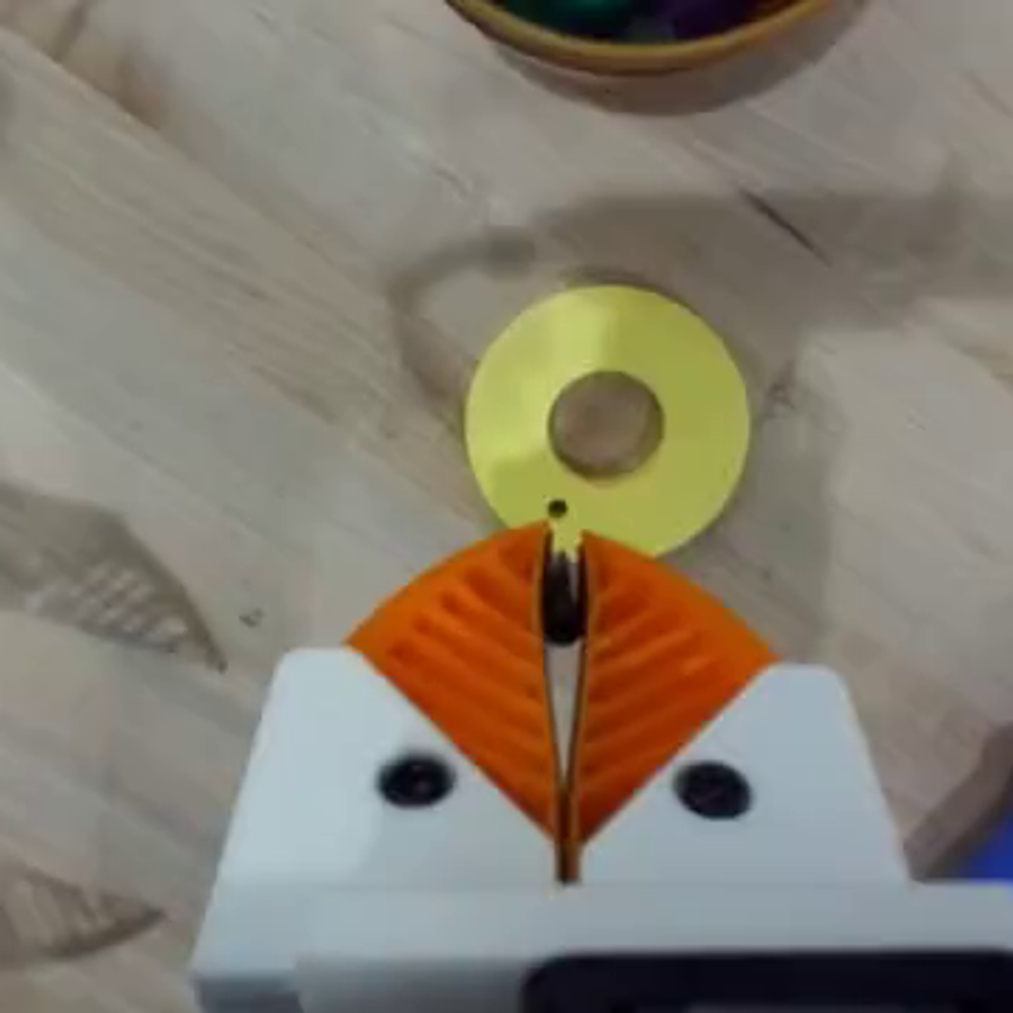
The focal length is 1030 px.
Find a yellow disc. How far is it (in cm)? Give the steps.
Pixel: (612, 327)
Opposite edges: (467, 397), (746, 434)
Size in pixels = √((746 - 467)² + (434 - 397)²) = 281 px
Physical size ≈ 8.6 cm
Depth = focal length × physical size / size in pixels = 1030 × 8.6 / 281 = 31.5 cm
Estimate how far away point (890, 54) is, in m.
0.302
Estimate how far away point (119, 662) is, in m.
0.353
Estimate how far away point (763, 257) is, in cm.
31.7
